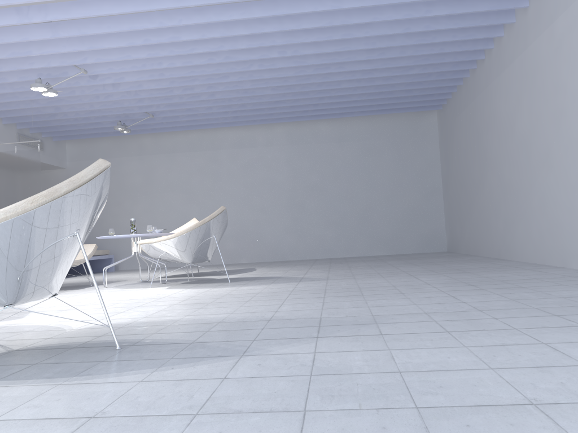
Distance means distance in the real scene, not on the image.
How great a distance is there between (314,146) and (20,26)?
5364 millimetres

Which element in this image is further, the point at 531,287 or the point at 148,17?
the point at 148,17

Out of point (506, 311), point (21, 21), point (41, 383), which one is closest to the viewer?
point (41, 383)

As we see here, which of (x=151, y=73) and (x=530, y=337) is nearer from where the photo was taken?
(x=530, y=337)

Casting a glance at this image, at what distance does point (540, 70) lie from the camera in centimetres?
458

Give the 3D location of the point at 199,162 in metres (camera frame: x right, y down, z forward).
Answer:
(-1.68, -1.01, 9.38)

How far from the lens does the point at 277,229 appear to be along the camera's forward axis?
30.2 feet

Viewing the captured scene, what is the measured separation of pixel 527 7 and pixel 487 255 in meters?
3.08

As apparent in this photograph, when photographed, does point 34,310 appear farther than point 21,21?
No

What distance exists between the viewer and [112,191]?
9518 millimetres

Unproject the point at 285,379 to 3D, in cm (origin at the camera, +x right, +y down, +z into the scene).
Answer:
(-1, 46, 140)

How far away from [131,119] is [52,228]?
6.58m

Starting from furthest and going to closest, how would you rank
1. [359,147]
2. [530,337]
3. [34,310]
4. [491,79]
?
[359,147] > [491,79] > [34,310] > [530,337]

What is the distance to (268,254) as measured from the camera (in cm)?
919

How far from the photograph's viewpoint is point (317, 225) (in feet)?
30.0

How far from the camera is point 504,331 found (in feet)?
6.08

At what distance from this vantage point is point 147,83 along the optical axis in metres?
6.51

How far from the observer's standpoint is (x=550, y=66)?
14.3ft

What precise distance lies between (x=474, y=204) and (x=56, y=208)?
20.5ft

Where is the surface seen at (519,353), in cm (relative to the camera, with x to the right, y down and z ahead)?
(70, 42, 153)

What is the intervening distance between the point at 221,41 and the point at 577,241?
3926mm

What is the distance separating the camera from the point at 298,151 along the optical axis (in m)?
9.22

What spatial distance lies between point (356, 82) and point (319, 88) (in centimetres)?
52
